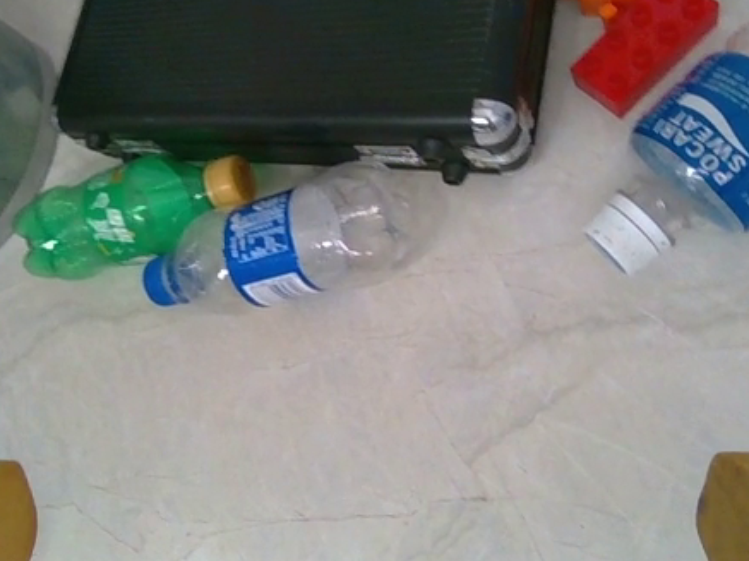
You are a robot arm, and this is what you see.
How far in front of the end effector tip, along its axis, is the red brick at column 645, row 40? I need it in inches. Round it. Reply in plain English. It's 10 inches.
How far in front of the end effector tip, along its axis, is the green bottle at column 124, row 213? I need it in inches. Round it. Reply in plain English. It's 11 inches.
How far in front of the end effector tip, along its axis, is the blue Pocari Sweat label at column 722, row 143? I need it in inches. Round it. Reply in plain English. It's 7 inches.
